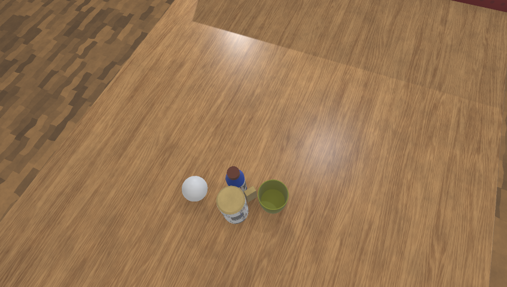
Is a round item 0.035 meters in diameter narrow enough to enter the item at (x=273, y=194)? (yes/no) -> yes
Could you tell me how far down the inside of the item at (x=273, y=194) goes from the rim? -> 0.062 meters
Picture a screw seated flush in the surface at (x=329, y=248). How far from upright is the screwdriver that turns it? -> 0 degrees
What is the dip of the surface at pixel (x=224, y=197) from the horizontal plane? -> 0 degrees
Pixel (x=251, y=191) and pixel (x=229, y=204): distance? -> 0.089 meters
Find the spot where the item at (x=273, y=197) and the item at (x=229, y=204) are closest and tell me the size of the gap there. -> 0.030 meters
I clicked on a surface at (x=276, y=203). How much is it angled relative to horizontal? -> 0 degrees
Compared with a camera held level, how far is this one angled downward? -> 64 degrees
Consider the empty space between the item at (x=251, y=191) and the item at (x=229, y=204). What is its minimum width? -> 0.007 meters
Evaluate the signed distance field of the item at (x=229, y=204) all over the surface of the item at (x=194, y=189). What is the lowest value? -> 0.053 meters
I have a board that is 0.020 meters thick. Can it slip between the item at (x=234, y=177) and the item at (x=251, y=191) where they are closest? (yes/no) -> no
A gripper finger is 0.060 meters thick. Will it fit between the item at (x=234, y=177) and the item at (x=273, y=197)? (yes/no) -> no
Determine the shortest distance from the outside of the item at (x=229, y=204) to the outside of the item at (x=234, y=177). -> 0.007 meters
